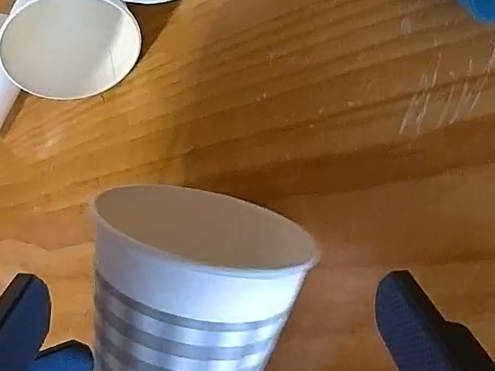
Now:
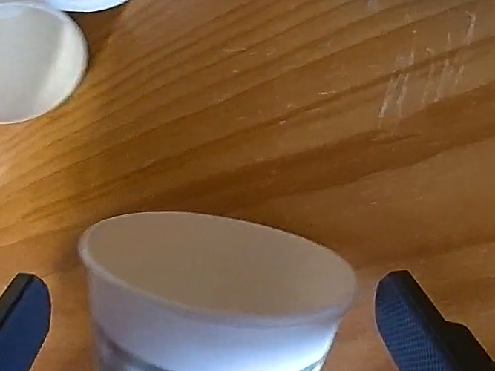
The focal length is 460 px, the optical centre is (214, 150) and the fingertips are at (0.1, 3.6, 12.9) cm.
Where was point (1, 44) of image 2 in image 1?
[62, 28]
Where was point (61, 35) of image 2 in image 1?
[119, 24]
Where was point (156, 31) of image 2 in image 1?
[208, 28]
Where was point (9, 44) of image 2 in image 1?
[69, 29]
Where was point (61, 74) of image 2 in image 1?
[117, 60]
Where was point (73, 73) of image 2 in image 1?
[127, 59]
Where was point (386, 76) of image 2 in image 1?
[409, 93]
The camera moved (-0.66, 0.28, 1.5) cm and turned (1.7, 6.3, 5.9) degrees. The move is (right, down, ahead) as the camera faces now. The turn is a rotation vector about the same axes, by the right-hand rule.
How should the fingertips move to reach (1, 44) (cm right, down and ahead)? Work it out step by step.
Match in image 1: (62, 28)
Lens distortion: too large to triangulate
Depth ≈ 18.5 cm
Right of the camera ≈ -9.5 cm
Down from the camera ≈ -4.7 cm
Offset = (right, down, depth) − fingertips = (-9.5, -4.7, 18.5) − (0.1, 3.6, 12.9) = (-9.6, -8.3, 5.6) cm
Would closing now pinch that exact spot? no
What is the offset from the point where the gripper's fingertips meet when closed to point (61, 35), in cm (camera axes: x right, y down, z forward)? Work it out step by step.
Match in image 1: (119, 24)
Lens distortion: too large to triangulate
Depth ≈ 19.4 cm
Right of the camera ≈ -6.9 cm
Down from the camera ≈ -5.2 cm
Offset = (right, down, depth) − fingertips = (-6.9, -5.2, 19.4) − (0.1, 3.6, 12.9) = (-7.0, -8.8, 6.5) cm
Would closing now pinch that exact spot? no
